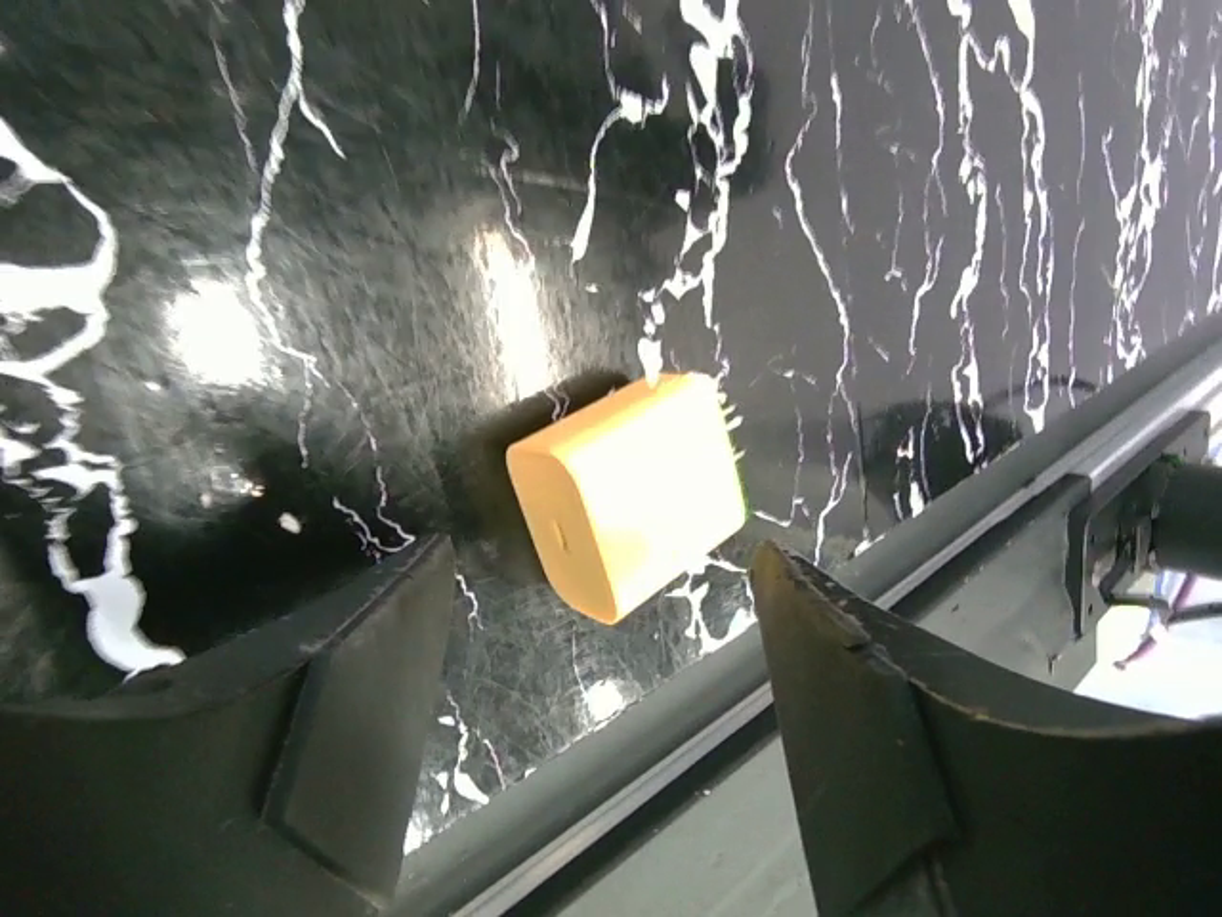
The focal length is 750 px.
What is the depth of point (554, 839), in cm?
19.5
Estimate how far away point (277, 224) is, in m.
0.130
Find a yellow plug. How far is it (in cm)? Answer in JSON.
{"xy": [631, 491], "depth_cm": 15.5}
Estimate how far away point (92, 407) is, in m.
0.117
